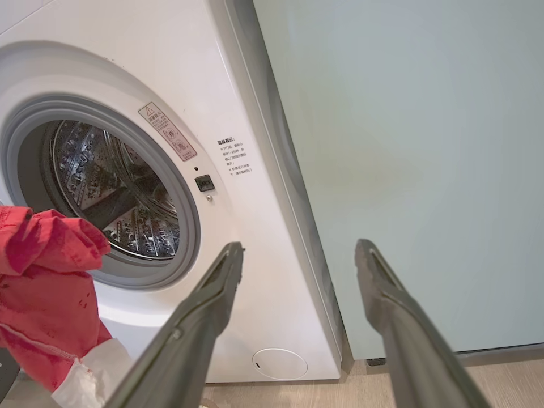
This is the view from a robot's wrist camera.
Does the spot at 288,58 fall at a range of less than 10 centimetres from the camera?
No.
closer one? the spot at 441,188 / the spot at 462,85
The spot at 462,85.
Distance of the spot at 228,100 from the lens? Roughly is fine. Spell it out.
Thirty-one centimetres.
